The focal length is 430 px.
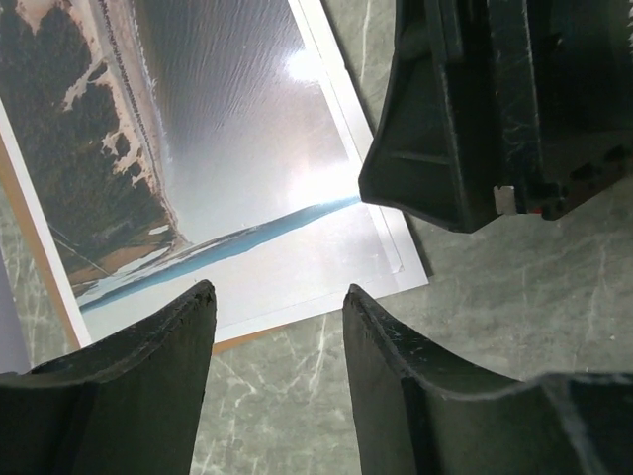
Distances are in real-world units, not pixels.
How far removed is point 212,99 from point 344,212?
11.2 centimetres

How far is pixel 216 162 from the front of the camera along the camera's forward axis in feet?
0.90

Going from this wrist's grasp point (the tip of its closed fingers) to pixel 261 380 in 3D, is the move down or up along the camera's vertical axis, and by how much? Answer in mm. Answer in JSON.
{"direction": "down", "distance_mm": 80}

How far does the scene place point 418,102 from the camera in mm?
157

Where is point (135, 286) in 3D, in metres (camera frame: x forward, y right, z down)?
(0.320, -0.139, 0.038)

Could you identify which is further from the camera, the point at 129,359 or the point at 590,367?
the point at 590,367

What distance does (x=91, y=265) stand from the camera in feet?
1.10

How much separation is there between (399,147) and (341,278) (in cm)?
10.2

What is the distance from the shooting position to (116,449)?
6.7cm

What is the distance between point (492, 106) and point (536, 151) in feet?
0.09

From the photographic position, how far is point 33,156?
34.7 centimetres

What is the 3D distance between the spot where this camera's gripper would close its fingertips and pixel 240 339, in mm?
157

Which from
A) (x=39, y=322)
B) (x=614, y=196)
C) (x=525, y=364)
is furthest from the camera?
(x=39, y=322)

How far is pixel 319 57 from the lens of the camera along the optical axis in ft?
0.78

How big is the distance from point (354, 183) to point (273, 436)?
0.18 m

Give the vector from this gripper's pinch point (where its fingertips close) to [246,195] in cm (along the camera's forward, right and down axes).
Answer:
(12.0, -3.1, -4.5)

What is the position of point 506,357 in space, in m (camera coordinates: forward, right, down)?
(0.225, 0.099, 0.062)

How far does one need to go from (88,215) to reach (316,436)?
0.24 meters

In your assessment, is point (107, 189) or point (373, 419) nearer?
point (373, 419)

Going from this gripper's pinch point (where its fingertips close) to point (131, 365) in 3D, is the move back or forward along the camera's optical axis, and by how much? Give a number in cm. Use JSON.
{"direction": "back", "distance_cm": 7.4}

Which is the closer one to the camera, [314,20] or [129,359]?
[129,359]

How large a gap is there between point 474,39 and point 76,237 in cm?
32.8

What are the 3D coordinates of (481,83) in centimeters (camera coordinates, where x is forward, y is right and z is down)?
(13.2, 5.0, -4.7)

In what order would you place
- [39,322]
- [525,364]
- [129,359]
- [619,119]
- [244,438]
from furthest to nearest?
[39,322]
[244,438]
[525,364]
[619,119]
[129,359]

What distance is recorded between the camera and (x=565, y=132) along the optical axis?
0.388 ft

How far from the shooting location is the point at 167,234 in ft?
0.98

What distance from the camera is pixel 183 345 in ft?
0.35
